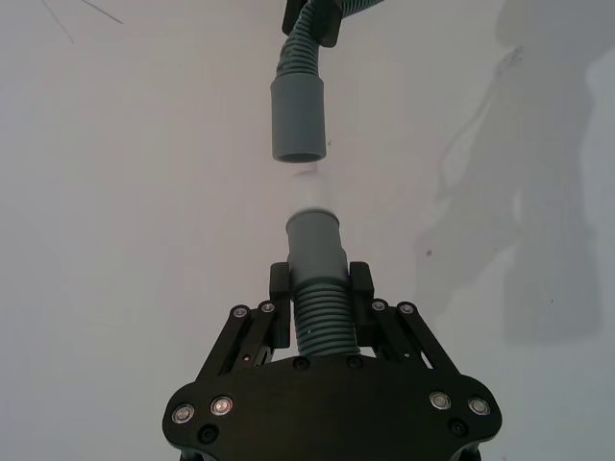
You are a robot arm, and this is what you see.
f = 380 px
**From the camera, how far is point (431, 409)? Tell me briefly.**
Somewhere near 105 mm.

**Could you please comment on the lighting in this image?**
The lighting is soft and somewhat dim, with broad grey shadows on the right side of the pale surface.

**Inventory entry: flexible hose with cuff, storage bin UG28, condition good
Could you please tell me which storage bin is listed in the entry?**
UG28

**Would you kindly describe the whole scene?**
A black gripper at the bottom of the view holds a grey ribbed hose with a smooth cuff at its end. Another grey ribbed hose with a similar cuff comes in from the top, beside a dark part. Behind them is a pale, plain surface with a few small marks and soft shadows.

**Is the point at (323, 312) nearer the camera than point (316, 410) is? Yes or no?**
no

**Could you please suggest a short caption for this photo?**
Gripper holding a ribbed grey hose

